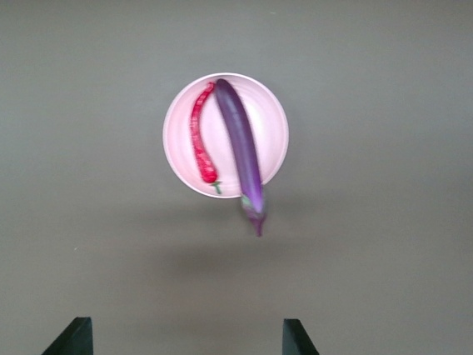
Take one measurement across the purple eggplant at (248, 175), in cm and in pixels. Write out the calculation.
Real span ≈ 23.5 cm
Edge pixels: (225, 80), (261, 228)
Span in pixels = √((261 − 225)² + (228 − 80)²) = 152 px
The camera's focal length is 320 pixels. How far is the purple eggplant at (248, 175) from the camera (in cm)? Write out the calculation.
Distance = focal length × real span / span in pixels = 320 × 23.5 / 152 = 49.5 cm
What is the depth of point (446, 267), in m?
0.564
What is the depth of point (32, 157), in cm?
55.9
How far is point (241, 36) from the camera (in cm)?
51.0
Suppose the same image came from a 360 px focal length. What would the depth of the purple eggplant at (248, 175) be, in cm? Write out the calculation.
Distance = focal length × real span / span in pixels = 360 × 23.5 / 152 = 55.7 cm
